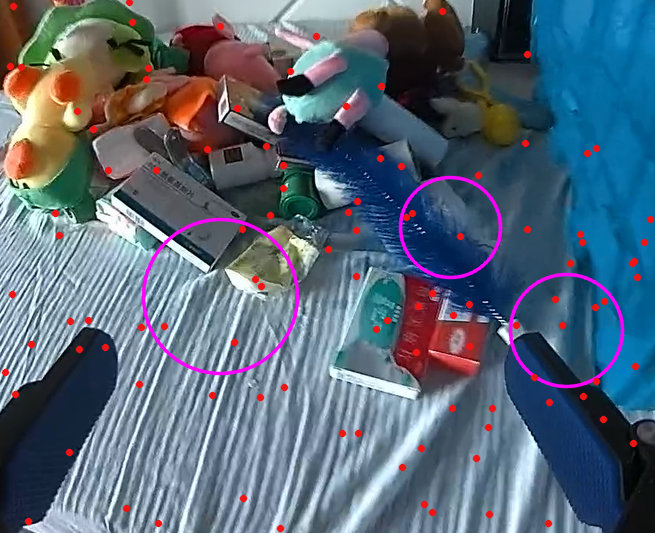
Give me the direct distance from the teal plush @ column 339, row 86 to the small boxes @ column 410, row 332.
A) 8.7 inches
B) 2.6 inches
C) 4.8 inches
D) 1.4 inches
A
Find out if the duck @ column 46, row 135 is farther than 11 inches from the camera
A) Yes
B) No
A
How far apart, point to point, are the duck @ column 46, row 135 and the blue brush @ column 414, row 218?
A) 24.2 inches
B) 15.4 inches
B
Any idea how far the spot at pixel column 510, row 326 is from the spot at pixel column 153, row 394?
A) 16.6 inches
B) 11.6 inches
B
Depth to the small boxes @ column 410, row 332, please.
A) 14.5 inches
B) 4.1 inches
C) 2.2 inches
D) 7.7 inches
A
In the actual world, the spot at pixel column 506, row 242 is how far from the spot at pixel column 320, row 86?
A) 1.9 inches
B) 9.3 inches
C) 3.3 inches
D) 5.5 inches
B
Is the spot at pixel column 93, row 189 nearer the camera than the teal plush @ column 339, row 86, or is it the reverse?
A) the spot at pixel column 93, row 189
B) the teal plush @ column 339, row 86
B
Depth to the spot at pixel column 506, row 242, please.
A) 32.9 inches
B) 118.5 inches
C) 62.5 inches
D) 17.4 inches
D
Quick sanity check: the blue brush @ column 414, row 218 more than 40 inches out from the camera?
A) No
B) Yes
A
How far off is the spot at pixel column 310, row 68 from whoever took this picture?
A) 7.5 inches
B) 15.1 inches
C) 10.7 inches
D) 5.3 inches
B
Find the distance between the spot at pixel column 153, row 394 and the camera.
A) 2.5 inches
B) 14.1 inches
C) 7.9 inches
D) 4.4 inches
B
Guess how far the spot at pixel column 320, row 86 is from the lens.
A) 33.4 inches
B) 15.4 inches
B
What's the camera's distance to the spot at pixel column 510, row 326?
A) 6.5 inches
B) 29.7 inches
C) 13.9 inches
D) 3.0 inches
C
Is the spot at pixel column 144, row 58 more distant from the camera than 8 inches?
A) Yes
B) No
A
